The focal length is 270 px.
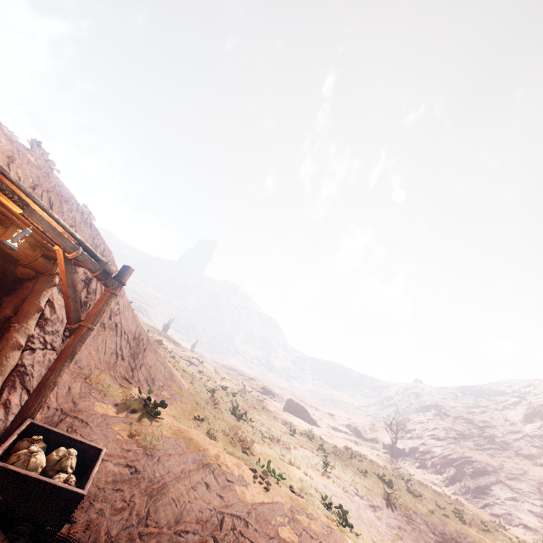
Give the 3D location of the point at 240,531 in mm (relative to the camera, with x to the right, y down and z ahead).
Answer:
(-606, 5088, 5312)

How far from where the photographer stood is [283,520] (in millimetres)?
5996

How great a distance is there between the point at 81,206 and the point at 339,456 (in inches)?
943

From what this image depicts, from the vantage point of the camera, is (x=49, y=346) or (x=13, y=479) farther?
(x=49, y=346)

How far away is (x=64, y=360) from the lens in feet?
18.4

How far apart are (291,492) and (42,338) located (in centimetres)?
772

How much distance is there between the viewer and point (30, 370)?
6230 millimetres

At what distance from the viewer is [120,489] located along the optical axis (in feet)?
17.6

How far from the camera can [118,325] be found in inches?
389

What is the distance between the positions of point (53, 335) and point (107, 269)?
282 centimetres

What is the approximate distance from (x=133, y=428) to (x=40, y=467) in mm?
2719

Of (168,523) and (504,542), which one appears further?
(504,542)

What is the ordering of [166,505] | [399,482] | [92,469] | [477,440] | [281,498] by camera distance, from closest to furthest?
[92,469], [166,505], [281,498], [399,482], [477,440]

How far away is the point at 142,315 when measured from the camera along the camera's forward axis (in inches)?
2948

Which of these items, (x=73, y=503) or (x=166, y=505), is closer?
(x=73, y=503)

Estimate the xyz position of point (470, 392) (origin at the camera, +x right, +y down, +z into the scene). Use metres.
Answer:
(53.95, 32.79, 73.62)

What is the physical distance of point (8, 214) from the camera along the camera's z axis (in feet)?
19.5

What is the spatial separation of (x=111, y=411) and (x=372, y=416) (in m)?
78.8

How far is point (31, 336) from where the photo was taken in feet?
20.9

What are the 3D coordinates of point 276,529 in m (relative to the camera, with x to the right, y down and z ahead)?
(0.10, 5.40, 5.70)

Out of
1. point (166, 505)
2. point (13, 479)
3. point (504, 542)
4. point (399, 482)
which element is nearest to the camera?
point (13, 479)

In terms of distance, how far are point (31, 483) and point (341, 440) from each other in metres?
48.9

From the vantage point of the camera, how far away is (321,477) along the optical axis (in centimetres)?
1424
